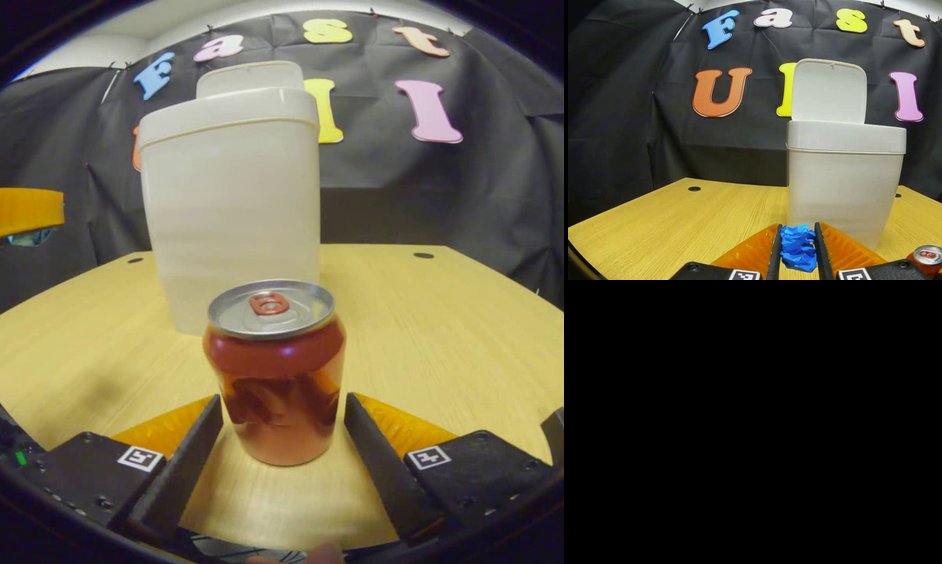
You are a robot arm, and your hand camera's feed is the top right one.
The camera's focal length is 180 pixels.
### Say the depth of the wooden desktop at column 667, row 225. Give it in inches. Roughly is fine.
About 15 inches

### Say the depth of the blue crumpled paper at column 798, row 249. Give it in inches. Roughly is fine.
About 4 inches

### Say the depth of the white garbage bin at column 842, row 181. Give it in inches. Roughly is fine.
About 8 inches

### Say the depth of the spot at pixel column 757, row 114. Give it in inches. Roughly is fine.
About 32 inches

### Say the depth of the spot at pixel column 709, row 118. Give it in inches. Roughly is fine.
About 33 inches

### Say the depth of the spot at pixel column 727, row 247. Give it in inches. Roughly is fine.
About 12 inches

